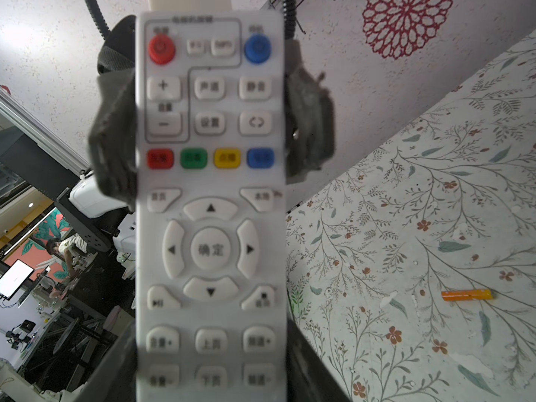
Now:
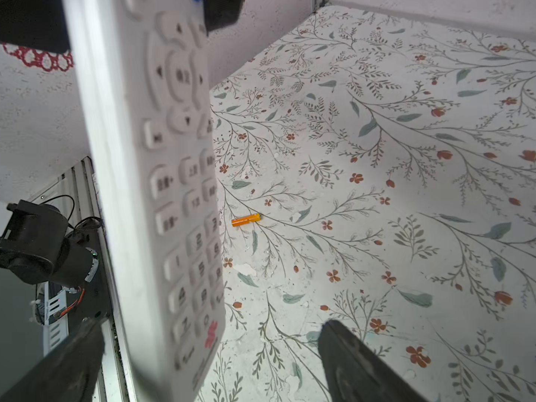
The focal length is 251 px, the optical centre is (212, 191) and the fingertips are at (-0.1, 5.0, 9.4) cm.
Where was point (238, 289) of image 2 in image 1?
[461, 387]
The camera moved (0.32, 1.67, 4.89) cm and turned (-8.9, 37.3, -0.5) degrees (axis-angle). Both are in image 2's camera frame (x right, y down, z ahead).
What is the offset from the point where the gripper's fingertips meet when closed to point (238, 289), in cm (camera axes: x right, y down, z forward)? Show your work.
Match in image 1: (461, 387)
Lens distortion: small
Without the rotation = (461, 387) rotated by (8.9, -37.3, 0.5) degrees = (236, 289)
Disparity in x = 236 - 238 = -2 px, too small to triangulate
Estimated depth: about 32.6 cm
Right of the camera: about 3.4 cm
Down from the camera: about 11.9 cm
Offset = (right, down, depth) - fingertips = (3.4, 11.9, 32.6) - (-0.1, 5.0, 9.4) = (3.5, 6.9, 23.2) cm
Between the fingers? no
